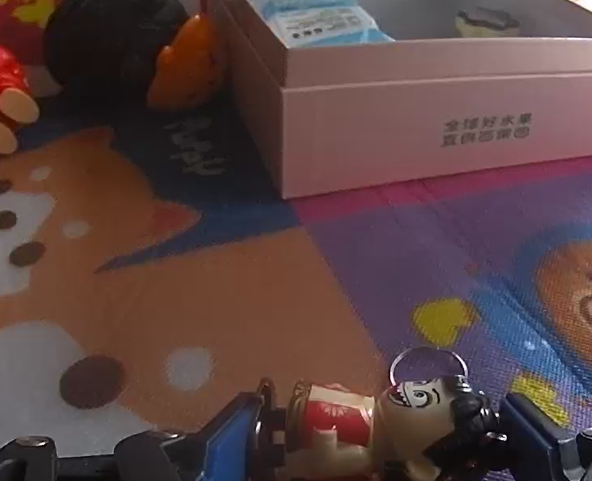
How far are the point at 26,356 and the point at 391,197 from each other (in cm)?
16.3

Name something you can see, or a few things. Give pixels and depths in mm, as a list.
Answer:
- figurine keychain [377, 441]: 128 mm

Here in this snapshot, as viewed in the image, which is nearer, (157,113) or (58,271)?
(58,271)

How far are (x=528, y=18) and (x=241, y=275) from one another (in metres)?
0.262

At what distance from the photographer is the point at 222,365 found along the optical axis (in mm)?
186

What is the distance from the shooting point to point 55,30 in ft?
1.024

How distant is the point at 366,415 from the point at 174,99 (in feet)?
0.756

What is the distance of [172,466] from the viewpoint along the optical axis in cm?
9.1

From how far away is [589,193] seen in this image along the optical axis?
26.5cm

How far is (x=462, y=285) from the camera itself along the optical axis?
212 millimetres

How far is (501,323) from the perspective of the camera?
0.644 ft

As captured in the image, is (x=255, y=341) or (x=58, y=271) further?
(x=58, y=271)

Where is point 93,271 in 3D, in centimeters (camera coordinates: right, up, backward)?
(-7.9, -1.1, -22.5)

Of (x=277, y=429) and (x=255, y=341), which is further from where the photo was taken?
(x=255, y=341)

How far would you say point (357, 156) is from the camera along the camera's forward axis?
0.253 metres

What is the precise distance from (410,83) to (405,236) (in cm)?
6.3

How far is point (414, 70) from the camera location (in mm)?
235

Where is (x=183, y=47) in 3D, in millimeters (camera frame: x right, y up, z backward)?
(-60, 99, -297)
